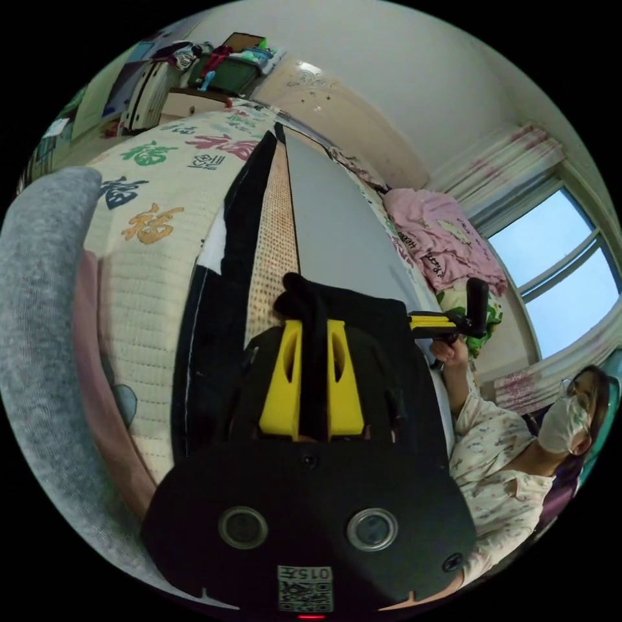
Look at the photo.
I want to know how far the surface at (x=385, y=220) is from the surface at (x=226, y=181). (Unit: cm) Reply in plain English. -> The distance from the surface at (x=385, y=220) to the surface at (x=226, y=181) is 94.1 centimeters.
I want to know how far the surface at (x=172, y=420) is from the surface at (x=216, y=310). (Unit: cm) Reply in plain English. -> The distance from the surface at (x=172, y=420) to the surface at (x=216, y=310) is 10.5 centimeters.
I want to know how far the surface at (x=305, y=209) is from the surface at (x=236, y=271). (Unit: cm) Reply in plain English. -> The distance from the surface at (x=305, y=209) to the surface at (x=236, y=271) is 25.5 centimeters.
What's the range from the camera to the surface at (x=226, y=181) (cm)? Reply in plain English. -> The surface at (x=226, y=181) is at a depth of 23.6 centimeters.
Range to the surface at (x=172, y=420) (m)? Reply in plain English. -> The surface at (x=172, y=420) appears at a camera distance of 0.101 meters.
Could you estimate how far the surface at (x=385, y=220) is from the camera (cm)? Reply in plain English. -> Relative to the camera, the surface at (x=385, y=220) sits at a depth of 91.1 centimeters.
